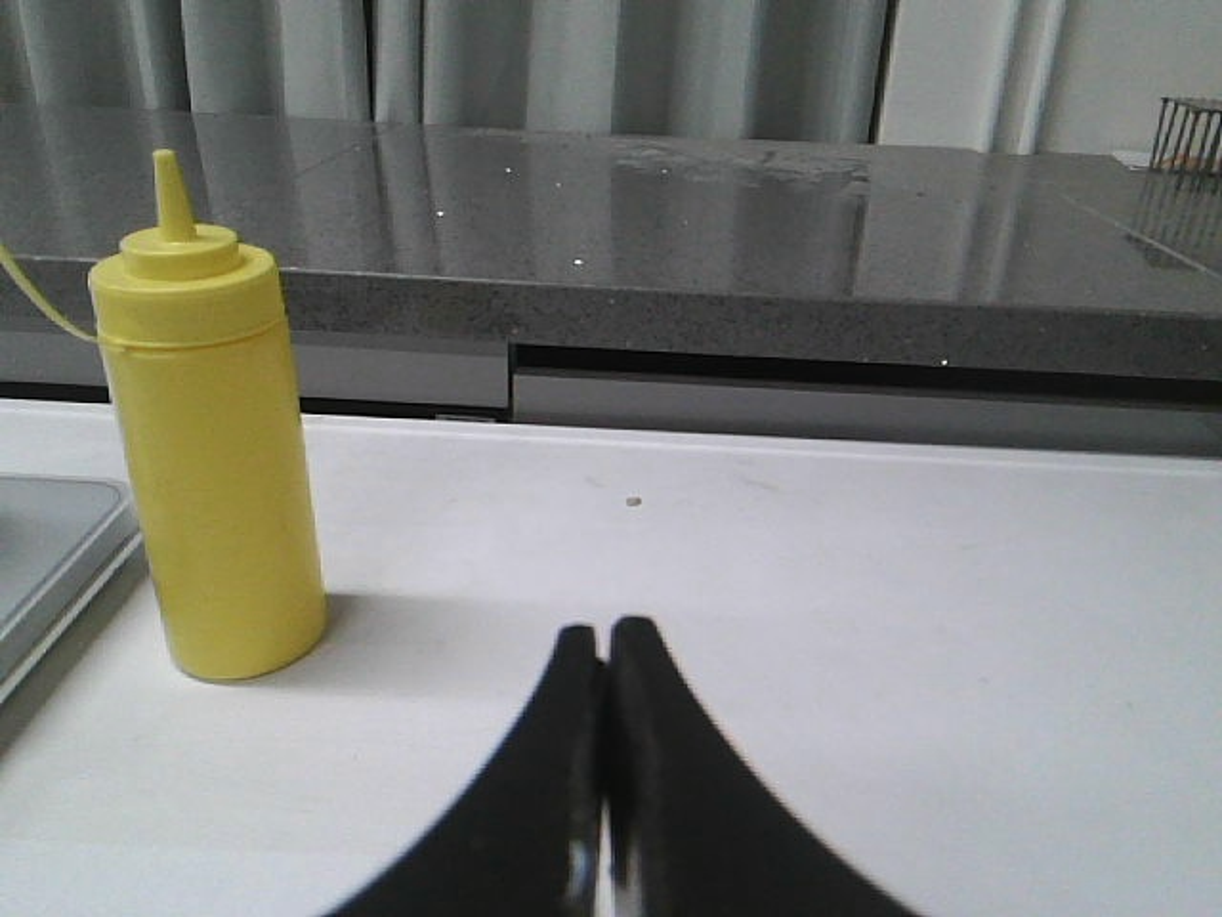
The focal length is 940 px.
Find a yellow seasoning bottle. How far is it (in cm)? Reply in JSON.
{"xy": [207, 459], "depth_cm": 32.6}
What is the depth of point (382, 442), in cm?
57.7
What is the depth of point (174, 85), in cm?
112.9
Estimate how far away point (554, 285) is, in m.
0.56
